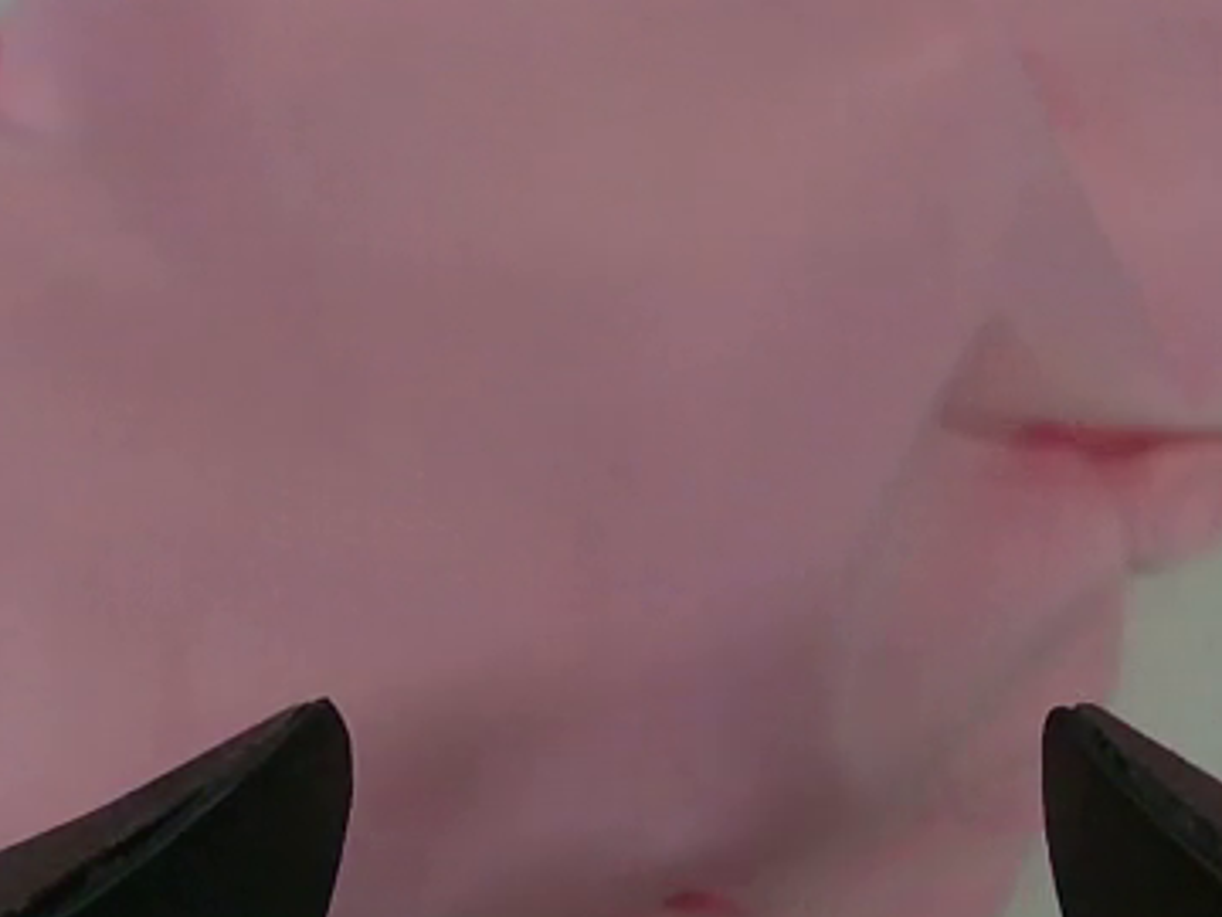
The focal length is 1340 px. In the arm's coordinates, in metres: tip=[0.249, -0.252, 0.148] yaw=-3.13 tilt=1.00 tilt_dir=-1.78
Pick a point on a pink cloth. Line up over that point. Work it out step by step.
Pink cloth: pixel (609, 263)
Spot straight below the gripper: (526, 707)
Offset right in the picture ≈ 0.014 m
Offset up in the picture ≈ 0.091 m
Picture right, in the arm's axes = (cos(yaw), sin(yaw)) = (cos(-3.13), sin(-3.13)) = (-1.000, -0.012)
Picture up, in the arm's axes = (-sin(yaw), cos(yaw)) = (0.012, -1.000)
Move = offset right * picture right + offset up * picture up = 0.014 * (-1.000, -0.012) + 0.091 * (0.012, -1.000) = (-0.013, -0.091) m
Target = tip + move = (0.249, -0.252) + (-0.013, -0.091) = (0.236, -0.343) m
Distance to move = sqrt((-0.013)^2 + (-0.091)^2) = 0.092 m
Already lined up (within 0.02 m)? 0.092 >= 0.02, so no
